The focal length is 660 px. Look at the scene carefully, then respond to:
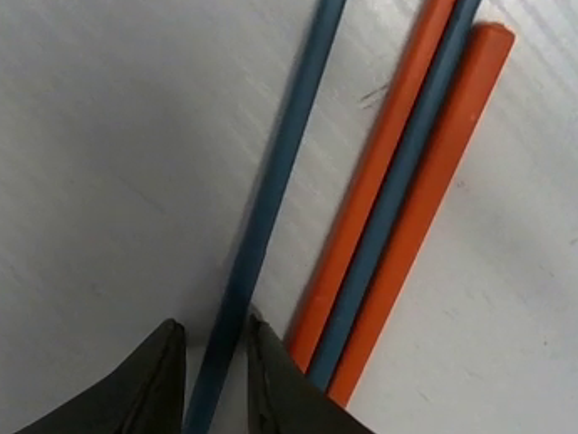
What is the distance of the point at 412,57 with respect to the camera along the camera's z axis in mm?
127

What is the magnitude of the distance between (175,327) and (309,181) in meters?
0.04

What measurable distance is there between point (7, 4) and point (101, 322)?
0.07 metres

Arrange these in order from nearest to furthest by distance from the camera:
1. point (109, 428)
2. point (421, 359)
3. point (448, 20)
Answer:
point (109, 428), point (448, 20), point (421, 359)

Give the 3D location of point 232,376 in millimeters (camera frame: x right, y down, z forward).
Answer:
(-14, 38, 153)

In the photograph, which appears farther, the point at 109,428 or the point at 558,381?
the point at 558,381

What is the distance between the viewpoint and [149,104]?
0.13 meters

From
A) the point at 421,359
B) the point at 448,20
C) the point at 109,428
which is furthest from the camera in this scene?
the point at 421,359

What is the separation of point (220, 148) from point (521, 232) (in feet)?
0.22

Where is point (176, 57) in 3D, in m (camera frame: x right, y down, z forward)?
(-0.022, -0.030, 0.127)

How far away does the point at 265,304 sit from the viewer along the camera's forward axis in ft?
0.48

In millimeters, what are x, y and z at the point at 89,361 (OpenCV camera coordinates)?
(-47, 34, 149)

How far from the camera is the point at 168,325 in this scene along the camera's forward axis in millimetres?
135

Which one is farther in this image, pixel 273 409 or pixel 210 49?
pixel 210 49

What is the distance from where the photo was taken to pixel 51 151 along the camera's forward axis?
132 mm

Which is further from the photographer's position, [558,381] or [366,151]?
[558,381]

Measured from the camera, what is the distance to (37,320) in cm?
14.5

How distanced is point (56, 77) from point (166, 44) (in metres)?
0.02

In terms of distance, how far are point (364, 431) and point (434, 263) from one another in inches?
2.62

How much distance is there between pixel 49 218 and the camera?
0.14m

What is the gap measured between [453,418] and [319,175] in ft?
0.23

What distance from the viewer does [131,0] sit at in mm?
123

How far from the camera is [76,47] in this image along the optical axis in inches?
4.92
